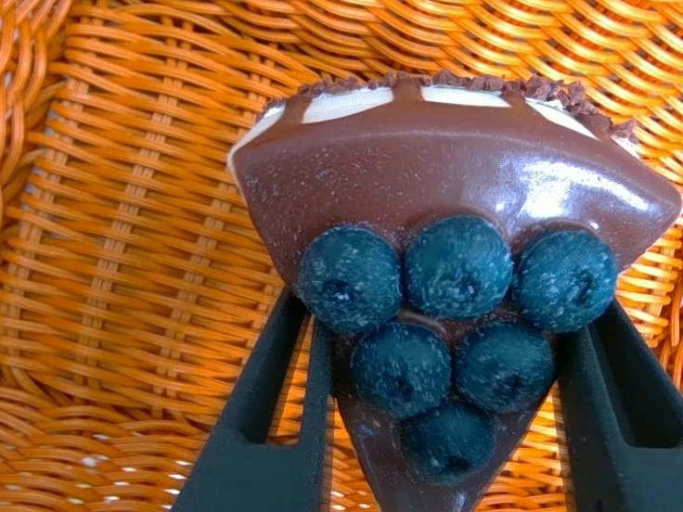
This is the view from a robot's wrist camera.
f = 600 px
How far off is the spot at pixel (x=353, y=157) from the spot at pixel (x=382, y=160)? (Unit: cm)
0.4
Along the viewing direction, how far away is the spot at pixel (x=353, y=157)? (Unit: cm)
8.2
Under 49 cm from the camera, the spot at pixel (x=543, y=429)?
yes
